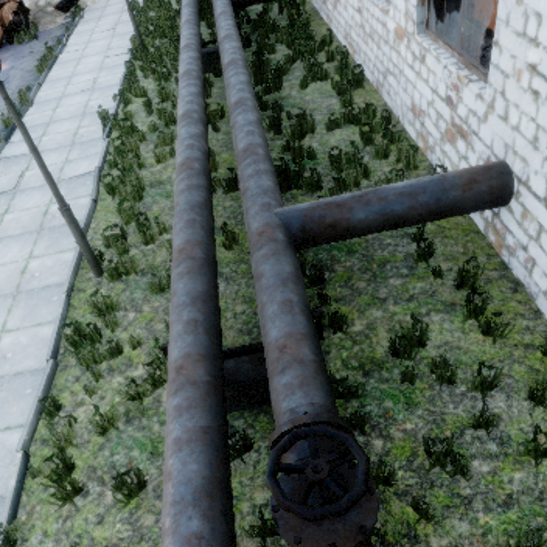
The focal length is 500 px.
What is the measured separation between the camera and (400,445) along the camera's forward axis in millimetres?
5105

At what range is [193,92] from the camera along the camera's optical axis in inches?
423

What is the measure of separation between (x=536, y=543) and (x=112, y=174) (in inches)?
381

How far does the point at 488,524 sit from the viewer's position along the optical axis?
14.2 ft

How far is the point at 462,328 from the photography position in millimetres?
6271

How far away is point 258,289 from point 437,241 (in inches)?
134

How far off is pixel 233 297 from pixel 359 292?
1.86 m

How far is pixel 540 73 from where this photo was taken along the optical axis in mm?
5731

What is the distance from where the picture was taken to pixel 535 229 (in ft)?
20.3

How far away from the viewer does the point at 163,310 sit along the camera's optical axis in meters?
7.53

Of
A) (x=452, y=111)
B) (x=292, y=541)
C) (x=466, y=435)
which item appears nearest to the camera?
(x=292, y=541)

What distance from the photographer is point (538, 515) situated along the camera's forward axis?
4.32m

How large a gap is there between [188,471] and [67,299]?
5088 millimetres

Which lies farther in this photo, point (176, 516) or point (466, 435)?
point (466, 435)

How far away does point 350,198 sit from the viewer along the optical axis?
262 inches

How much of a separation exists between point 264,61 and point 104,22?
1197 cm

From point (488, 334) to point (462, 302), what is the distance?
2.27 ft

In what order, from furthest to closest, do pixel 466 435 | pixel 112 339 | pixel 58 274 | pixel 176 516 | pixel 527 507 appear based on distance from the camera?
pixel 58 274
pixel 112 339
pixel 466 435
pixel 527 507
pixel 176 516

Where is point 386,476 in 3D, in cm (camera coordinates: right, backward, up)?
(111, -468, -202)

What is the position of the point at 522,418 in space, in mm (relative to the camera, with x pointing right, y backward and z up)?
(2640, -5131, -1562)

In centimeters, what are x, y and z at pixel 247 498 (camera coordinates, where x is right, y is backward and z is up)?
(-27, -489, -236)

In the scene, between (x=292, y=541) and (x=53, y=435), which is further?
(x=53, y=435)

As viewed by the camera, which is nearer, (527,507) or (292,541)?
(292,541)
